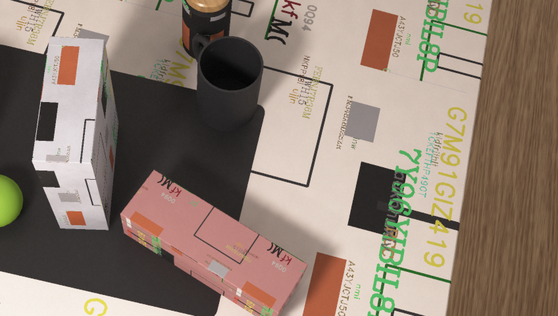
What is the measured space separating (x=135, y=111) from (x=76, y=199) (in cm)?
19.8

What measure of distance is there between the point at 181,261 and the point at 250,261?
86 millimetres

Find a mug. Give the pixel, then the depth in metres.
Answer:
(227,73), 1.042 metres

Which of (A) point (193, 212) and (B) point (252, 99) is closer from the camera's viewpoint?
(A) point (193, 212)

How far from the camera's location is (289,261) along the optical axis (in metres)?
0.888

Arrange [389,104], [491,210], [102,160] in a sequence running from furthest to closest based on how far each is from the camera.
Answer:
[491,210], [389,104], [102,160]

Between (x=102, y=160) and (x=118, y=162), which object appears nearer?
(x=102, y=160)

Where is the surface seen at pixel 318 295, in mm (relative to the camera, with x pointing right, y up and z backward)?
(48, -168, -946)

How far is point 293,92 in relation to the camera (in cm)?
106.2

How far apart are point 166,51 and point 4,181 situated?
28.8 centimetres

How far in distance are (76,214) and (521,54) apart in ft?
4.709

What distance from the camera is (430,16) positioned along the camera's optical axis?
44.93 inches

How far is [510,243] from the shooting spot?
1777mm

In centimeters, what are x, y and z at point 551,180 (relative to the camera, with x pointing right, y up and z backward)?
(65.0, -5.3, -185.8)

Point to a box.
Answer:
(77,133)

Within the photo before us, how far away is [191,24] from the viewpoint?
3.251ft

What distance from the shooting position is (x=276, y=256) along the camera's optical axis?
889mm

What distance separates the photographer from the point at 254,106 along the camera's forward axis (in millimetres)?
1011

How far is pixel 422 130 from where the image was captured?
1.059 meters
